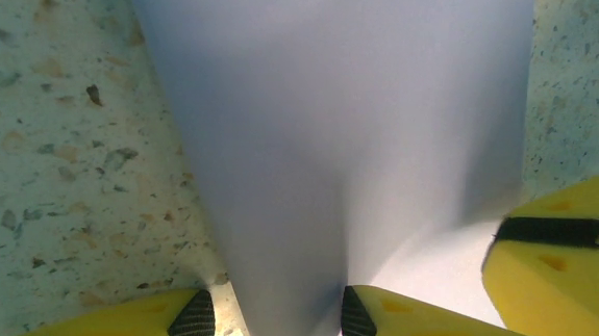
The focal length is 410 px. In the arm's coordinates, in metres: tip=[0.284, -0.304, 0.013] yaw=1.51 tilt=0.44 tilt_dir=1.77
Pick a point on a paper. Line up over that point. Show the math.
Paper: pixel (349, 63)
Spot straight below the gripper: (265, 295)
Gap right in the image ~ 0.020 m
Gap up in the image ~ 0.053 m
Image right, in the arm's axes = (cos(yaw), sin(yaw)) = (cos(1.51), sin(1.51)) = (0.061, 0.998)
Image up, in the arm's axes = (-sin(yaw), cos(yaw)) = (-0.998, 0.061)
Move = gap right * image right + gap up * image up = 0.020 * (0.061, 0.998) + 0.053 * (-0.998, 0.061) = (-0.052, 0.023) m
New position = tip + move = (0.284, -0.304) + (-0.052, 0.023) = (0.232, -0.281) m
Distance to move = sqrt((-0.052)**2 + 0.023**2) = 0.057 m
Lined up before moving (within 0.02 m)? 0.057 >= 0.02, so no
